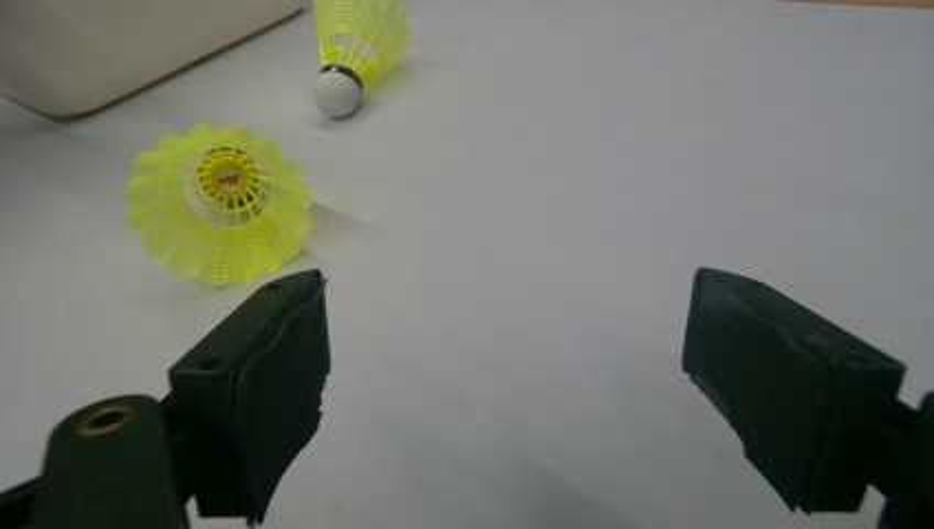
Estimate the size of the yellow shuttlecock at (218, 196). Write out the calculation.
Physical size ≈ 6.2 cm
Edges: (218, 128), (218, 283)
Size in pixels = 283 − 128 = 155 px
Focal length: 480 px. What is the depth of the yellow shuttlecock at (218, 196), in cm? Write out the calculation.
Distance = focal length × physical size ÷ size in pixels = 480 × 6.2 ÷ 155 = 19.2 cm
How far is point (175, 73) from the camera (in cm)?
37.5
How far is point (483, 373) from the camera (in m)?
0.157
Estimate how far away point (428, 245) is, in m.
0.203
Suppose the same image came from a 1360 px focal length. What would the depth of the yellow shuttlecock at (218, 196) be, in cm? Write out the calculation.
Distance = focal length × physical size ÷ size in pixels = 1360 × 6.2 ÷ 155 = 54.4 cm
